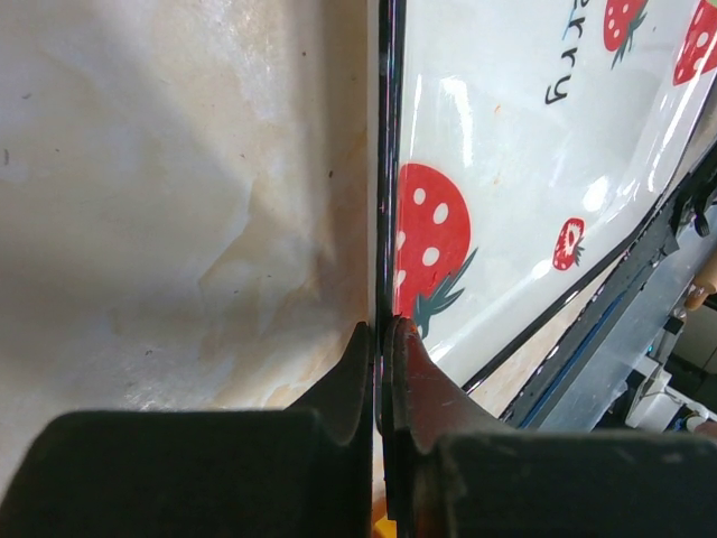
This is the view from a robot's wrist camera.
the point at (117, 131) camera range - 8.4cm
the point at (1, 68) camera range - 7.0cm
the point at (285, 66) camera range - 9.8cm
the point at (114, 157) camera range - 8.6cm
